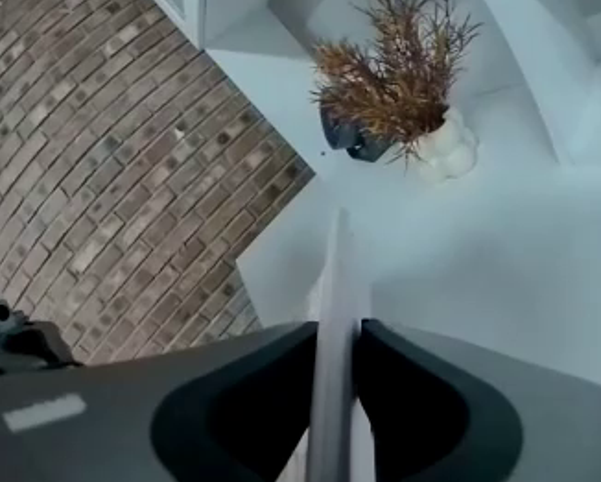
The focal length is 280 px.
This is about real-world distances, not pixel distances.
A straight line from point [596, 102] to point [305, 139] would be 0.727 meters long.
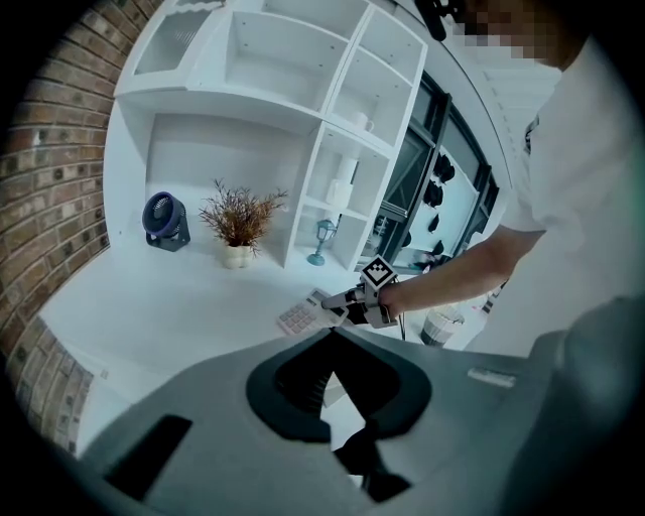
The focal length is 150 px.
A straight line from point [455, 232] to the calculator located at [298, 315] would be 2.844 meters long.
